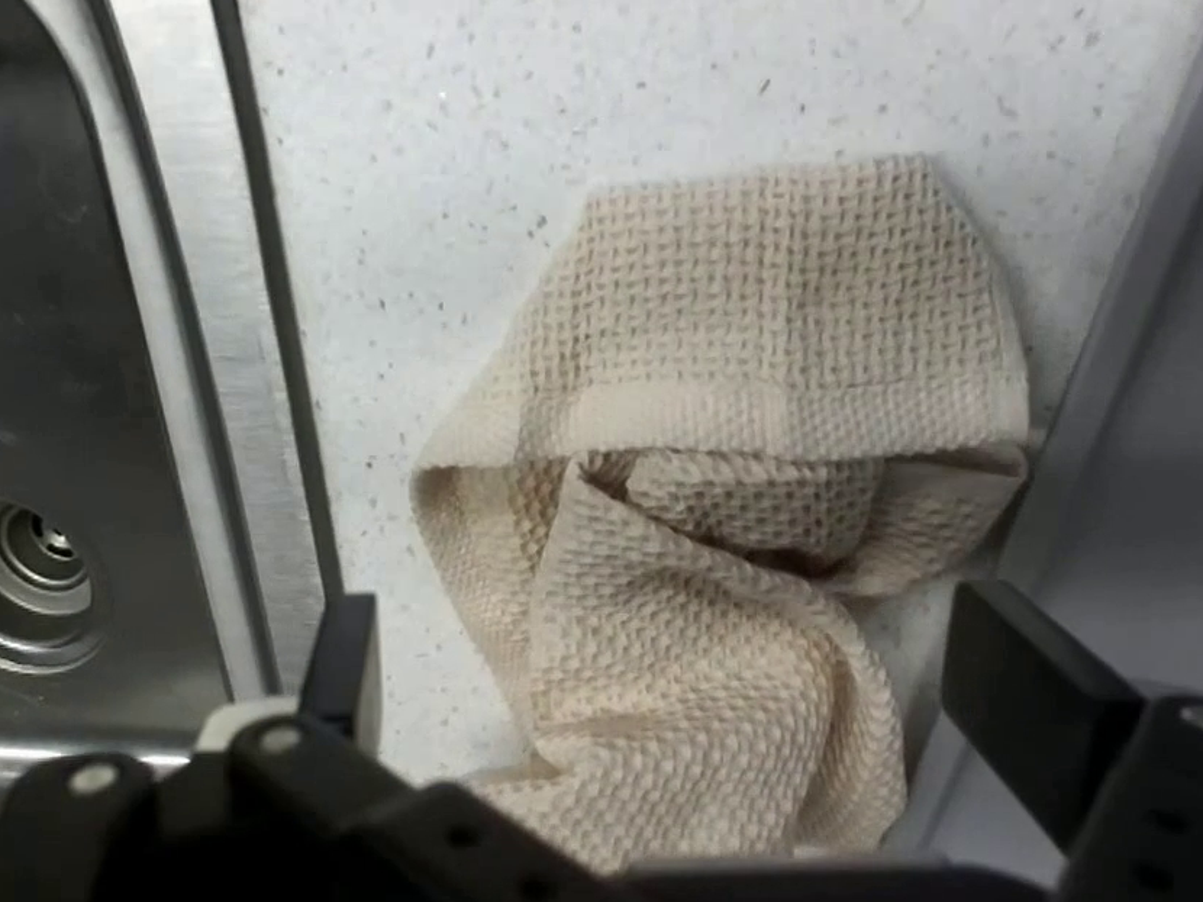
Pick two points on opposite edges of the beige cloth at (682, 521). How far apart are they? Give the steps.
Real size: about 16.4 cm
Edge pixels: (428, 545), (1013, 491)
Size in the image = sqrt((1013 - 428)^2 + (545 - 491)^2) = 587 px
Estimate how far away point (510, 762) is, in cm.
37.9
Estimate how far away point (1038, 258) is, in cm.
27.0
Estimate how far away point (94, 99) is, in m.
0.293
